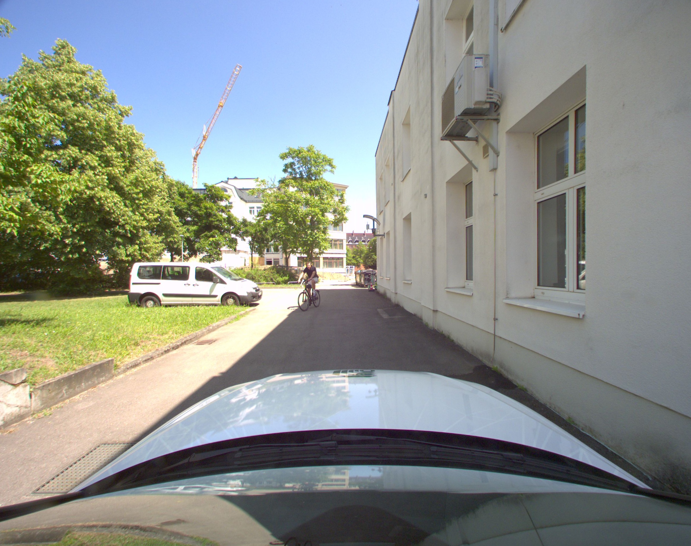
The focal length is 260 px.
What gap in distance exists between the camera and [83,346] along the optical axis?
4.39 m

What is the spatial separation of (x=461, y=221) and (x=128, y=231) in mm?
18335

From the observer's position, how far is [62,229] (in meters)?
5.21

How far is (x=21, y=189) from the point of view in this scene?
4521mm

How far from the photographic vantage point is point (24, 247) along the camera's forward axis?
41.7 feet

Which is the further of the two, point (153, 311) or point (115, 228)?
point (115, 228)

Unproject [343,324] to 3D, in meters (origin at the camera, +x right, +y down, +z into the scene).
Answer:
(-0.18, 1.45, 7.19)

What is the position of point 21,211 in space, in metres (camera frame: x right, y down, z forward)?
(-5.06, -0.91, 3.98)

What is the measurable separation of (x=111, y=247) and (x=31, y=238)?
291 centimetres

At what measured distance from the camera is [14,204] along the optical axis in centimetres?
396

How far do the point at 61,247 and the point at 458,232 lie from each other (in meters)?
18.2

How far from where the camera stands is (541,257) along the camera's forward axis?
3659 millimetres

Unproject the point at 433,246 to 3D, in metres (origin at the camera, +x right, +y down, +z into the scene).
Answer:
(1.98, -0.60, 6.18)

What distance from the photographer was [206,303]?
1023 centimetres

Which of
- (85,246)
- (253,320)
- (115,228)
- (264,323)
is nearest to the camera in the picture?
(264,323)

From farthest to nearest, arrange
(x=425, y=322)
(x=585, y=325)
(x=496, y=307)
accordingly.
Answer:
1. (x=425, y=322)
2. (x=496, y=307)
3. (x=585, y=325)

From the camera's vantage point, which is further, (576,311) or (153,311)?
(153,311)

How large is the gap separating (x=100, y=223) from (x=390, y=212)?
16.5 m

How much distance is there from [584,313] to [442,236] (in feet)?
11.6

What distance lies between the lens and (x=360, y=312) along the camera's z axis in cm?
897

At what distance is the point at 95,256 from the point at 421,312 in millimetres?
17491

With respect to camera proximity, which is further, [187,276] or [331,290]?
[331,290]

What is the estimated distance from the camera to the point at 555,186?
316cm
